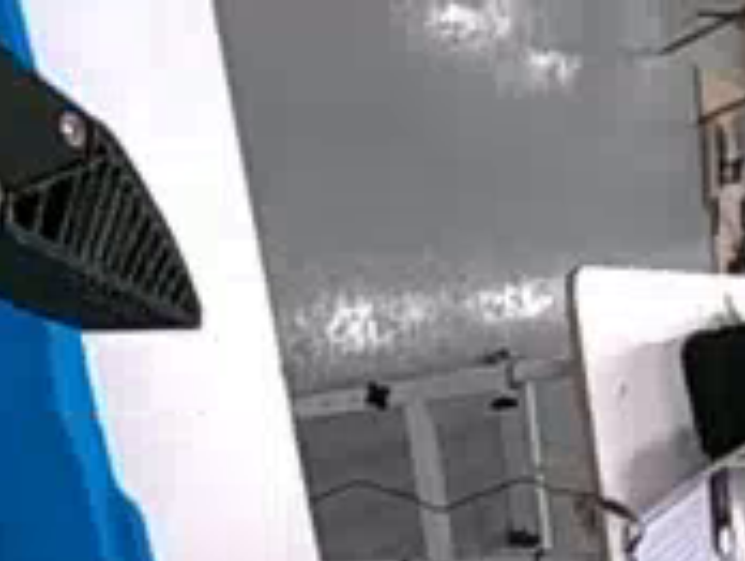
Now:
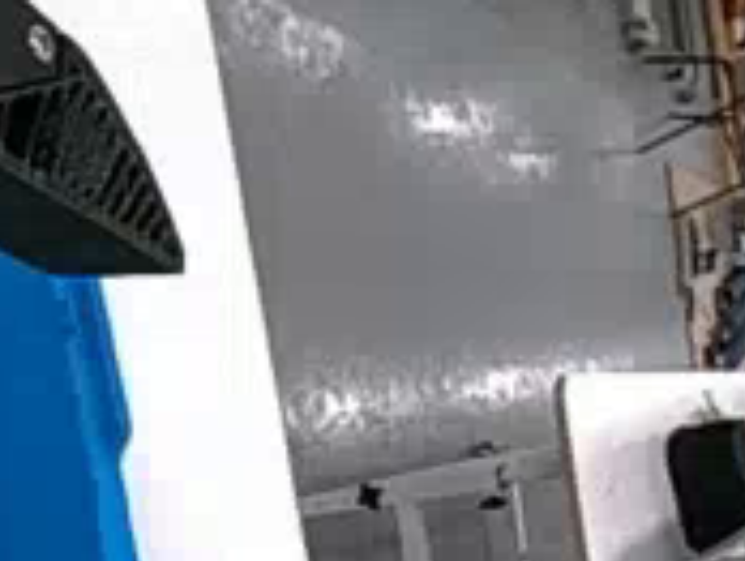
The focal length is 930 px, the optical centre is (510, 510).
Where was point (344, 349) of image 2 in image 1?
[354, 259]
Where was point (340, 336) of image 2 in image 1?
[347, 249]
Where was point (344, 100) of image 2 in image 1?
out of view
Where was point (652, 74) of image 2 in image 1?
out of view
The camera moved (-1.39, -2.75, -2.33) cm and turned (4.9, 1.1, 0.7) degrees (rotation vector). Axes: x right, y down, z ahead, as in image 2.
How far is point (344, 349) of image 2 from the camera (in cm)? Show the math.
In image 1: (354, 259)
Lens distortion: small
Corrected for the turn = (354, 259) rotated by (-4.9, -1.1, -0.7) degrees = (336, 344)
Shift in x = 336 - 344 = -8 px, too small to triangulate
Estimated depth ≈ 201.9 cm
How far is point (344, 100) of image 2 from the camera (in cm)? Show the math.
In image 1: out of view, so can't triangulate
Estimated depth ≈ 207.6 cm
